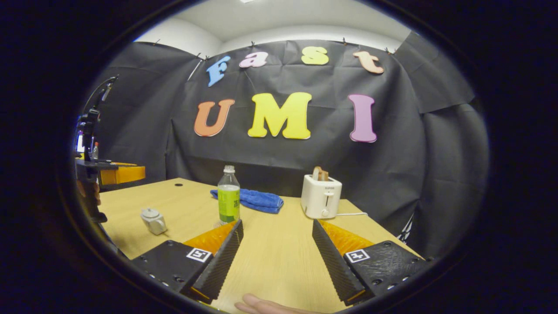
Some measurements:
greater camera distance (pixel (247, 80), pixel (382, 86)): pixel (247, 80)
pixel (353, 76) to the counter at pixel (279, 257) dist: 105.3 centimeters
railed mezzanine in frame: N
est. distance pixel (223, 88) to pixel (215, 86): 12.4 centimeters
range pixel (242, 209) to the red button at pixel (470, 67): not visible
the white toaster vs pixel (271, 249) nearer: pixel (271, 249)
